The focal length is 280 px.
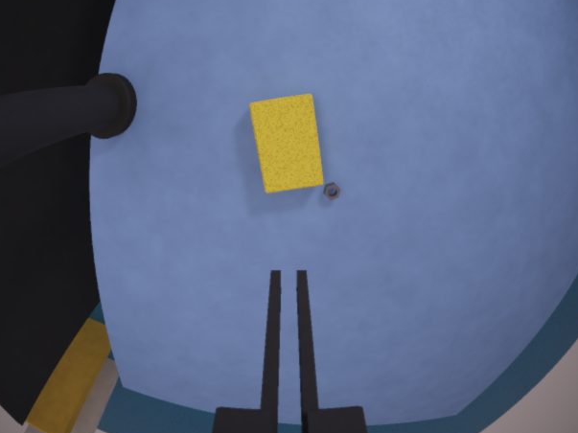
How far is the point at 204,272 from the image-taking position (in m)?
0.413

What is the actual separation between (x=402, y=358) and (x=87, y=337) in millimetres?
1814

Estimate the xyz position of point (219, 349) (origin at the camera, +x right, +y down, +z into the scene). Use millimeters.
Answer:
(-136, 260, 491)

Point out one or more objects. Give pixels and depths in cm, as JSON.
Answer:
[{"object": "sponge", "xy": [287, 143], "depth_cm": 31.0}, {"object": "nut", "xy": [328, 188], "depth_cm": 35.1}]

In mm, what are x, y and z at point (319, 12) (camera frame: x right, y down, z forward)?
(38, -243, 269)

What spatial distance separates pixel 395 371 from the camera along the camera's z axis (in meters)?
0.544

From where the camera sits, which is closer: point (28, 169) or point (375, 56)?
point (375, 56)

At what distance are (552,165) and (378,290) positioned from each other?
41.6cm

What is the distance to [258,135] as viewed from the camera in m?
0.305

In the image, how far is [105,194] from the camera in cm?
35.5

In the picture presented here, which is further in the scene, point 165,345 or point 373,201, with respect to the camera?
point 165,345

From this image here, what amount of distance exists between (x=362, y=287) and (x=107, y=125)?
1.459 feet

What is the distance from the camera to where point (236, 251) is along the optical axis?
0.398 meters

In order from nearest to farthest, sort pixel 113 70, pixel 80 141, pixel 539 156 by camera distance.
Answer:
pixel 113 70 → pixel 539 156 → pixel 80 141

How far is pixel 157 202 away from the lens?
363 millimetres

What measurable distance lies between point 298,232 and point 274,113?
0.167 metres

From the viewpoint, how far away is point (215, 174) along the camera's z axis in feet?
1.149

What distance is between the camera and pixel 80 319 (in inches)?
27.34
